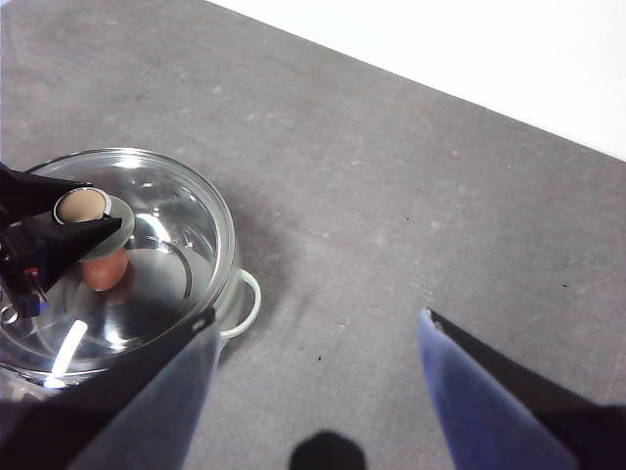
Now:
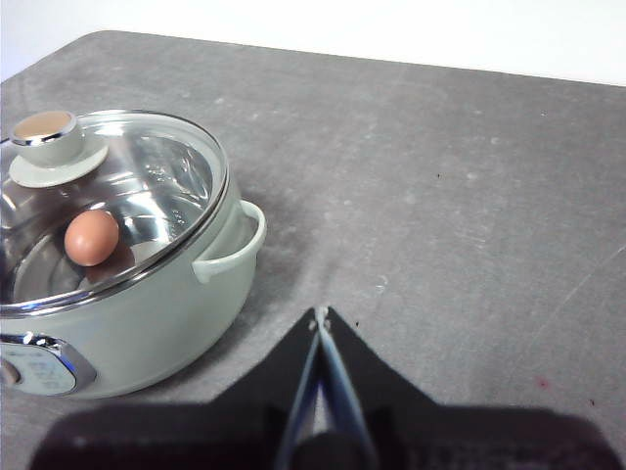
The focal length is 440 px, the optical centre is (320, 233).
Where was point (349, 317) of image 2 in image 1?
[314, 351]
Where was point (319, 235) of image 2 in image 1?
[298, 266]
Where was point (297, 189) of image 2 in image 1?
[284, 213]
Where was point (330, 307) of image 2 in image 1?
[299, 341]
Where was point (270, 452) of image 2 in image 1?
on the gripper
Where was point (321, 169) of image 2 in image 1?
[307, 194]
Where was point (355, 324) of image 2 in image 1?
[318, 358]
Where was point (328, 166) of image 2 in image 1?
[313, 192]
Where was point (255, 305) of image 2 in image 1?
hidden
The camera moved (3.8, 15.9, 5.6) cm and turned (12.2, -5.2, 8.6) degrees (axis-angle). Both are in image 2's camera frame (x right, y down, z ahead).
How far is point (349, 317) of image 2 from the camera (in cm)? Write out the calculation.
Same point in image 1: (314, 351)
Lens distortion: small
With the camera's turn undone = (314, 351) rotated by (-12.2, 5.2, -8.6) degrees = (382, 456)
Disparity in y = 456 − 317 = 139 px
Pixels from centre = 456 − 233 = 223 px
Depth = (focal length × move down − pixels from centre × move ahead) ÷ disparity = (440 × 15.9 − 223 × 5.6) ÷ 139 = (6996 − 1248.8) ÷ 139 = 5747.2 ÷ 139 = 41.3 cm
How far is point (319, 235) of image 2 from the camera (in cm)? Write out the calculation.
Same point in image 1: (298, 266)
Lens distortion: small
With the camera's turn undone = (298, 266) rotated by (-12.2, 5.2, -8.6) degrees = (351, 363)
Disparity in y = 363 − 235 = 128 px
Pixels from centre = 363 − 233 = 130 px
Depth = (focal length × move down − pixels from centre × move ahead) ÷ disparity = (440 × 15.9 − 130 × 5.6) ÷ 128 = (6996 − 728) ÷ 128 = 6268 ÷ 128 = 49.0 cm
